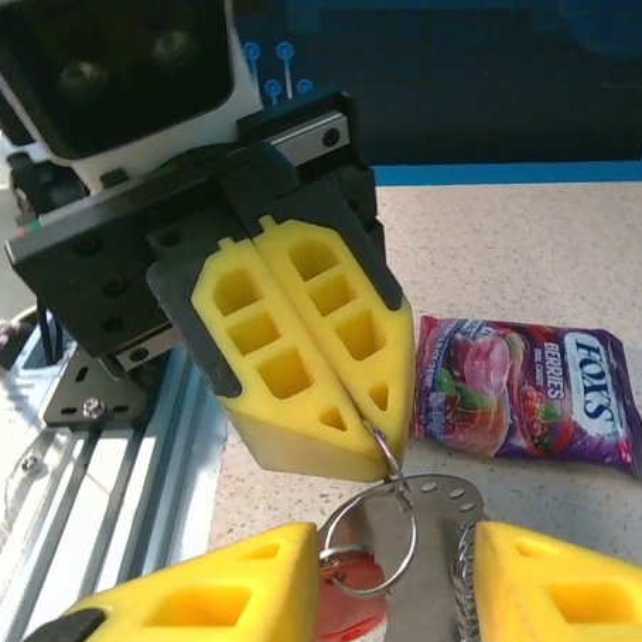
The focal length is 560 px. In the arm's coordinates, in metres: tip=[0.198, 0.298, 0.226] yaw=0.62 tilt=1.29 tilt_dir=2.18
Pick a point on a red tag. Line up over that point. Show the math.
Red tag: at (359, 569)
Where the gripper would land: below the image
Offset right in the image ≈ -0.007 m
Offset up in the image ≈ 0.011 m
Image right, in the arm's axes = (cos(yaw), sin(yaw)) = (cos(0.62), sin(0.62)) = (0.814, 0.581)
Image up, in the arm's axes = (-sin(yaw), cos(yaw)) = (-0.581, 0.814)
Move = offset right × image right + offset up × image up = -0.007 × (0.814, 0.581) + 0.011 × (-0.581, 0.814) = (-0.012, 0.005) m
New position = tip + move = (0.198, 0.298) + (-0.012, 0.005) = (0.186, 0.303) m
Distance to move = √((-0.012)² + 0.005²) = 0.013 m
Already lined up (within 0.02 m)? 0.013 < 0.02, so yes
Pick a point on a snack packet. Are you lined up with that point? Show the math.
Snack packet: at (506, 389)
Where the gripper would land: below the image
Offset right in the image ≈ 0.085 m
Offset up in the image ≈ 0.214 m
Image right, in the arm's axes = (cos(yaw), sin(yaw)) = (cos(0.62), sin(0.62)) = (0.814, 0.581)
Image up, in the arm's axes = (-sin(yaw), cos(yaw)) = (-0.581, 0.814)
Move = offset right × image right + offset up × image up = 0.085 × (0.814, 0.581) + 0.214 × (-0.581, 0.814) = (-0.055, 0.224) m
New position = tip + move = (0.198, 0.298) + (-0.055, 0.224) = (0.143, 0.522) m
Distance to move = √((-0.055)² + 0.224²) = 0.231 m
Lined up (within 0.02 m)? 0.231 ≥ 0.02, so no
